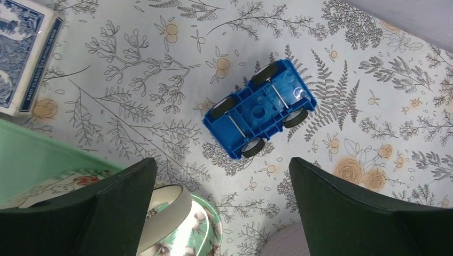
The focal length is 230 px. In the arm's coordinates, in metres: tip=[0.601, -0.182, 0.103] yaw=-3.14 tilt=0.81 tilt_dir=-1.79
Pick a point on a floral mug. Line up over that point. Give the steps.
Floral mug: pixel (181, 233)
Going straight down, the gripper lands at: (206, 141)
Error right in the image ≈ -0.025 m
Error up in the image ≈ -0.095 m
Image right, in the arm's axes = (cos(yaw), sin(yaw)) = (cos(-3.14), sin(-3.14)) = (-1.000, -0.002)
Image up, in the arm's axes = (-sin(yaw), cos(yaw)) = (0.002, -1.000)
Move = error right × image right + error up × image up = -0.025 × (-1.000, -0.002) + (-0.095) × (0.002, -1.000) = (0.025, 0.095) m
Target = tip + move = (0.601, -0.182) + (0.025, 0.095) = (0.626, -0.087) m
Distance to move = √(0.025² + 0.095²) = 0.098 m
Lined up to begin with (within 0.02 m)? 0.098 ≥ 0.02, so no
